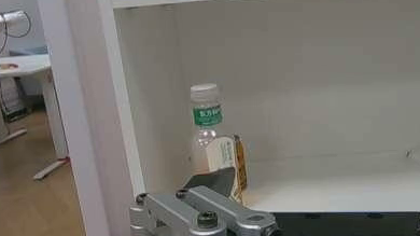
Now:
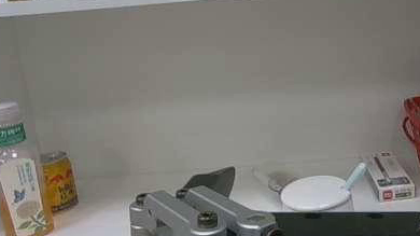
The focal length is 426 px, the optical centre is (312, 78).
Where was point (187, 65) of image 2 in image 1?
[342, 51]
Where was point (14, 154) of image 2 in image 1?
[214, 134]
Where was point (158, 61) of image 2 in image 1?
[314, 48]
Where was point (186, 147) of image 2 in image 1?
[335, 131]
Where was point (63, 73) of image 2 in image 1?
[219, 59]
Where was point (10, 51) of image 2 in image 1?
[173, 37]
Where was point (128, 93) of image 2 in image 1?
[282, 78]
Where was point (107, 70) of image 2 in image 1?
[262, 56]
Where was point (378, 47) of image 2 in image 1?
out of view
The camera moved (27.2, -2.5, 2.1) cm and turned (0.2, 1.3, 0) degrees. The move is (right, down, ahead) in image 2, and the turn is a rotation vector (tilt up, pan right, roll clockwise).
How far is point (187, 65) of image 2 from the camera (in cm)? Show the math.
Match in image 1: (342, 51)
Lens distortion: small
With the camera's turn undone = (342, 51) rotated by (-0.2, -1.3, 0) degrees = (332, 53)
Disparity in x = 332 - 187 = 145 px
Pixels from centre = 332 - 312 = 20 px
Depth = (focal length * move right - pixels from centre * move ahead) / disparity = (426 * 27.2 - 20 * 2.1) / 145 = (11587.2 - 42) / 145 = 11545.2 / 145 = 79.6 cm
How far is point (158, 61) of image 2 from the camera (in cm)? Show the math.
Match in image 1: (314, 48)
Lens distortion: small
With the camera's turn undone = (314, 48) rotated by (-0.2, -1.3, 0) degrees = (304, 49)
Disparity in x = 304 - 158 = 146 px
Pixels from centre = 304 - 312 = -8 px
Depth = (focal length * move right - pixels from centre * move ahead) / disparity = (426 * 27.2 - (-8) * 2.1) / 146 = (11587.2 - (-16.8)) / 146 = 11604 / 146 = 79.5 cm
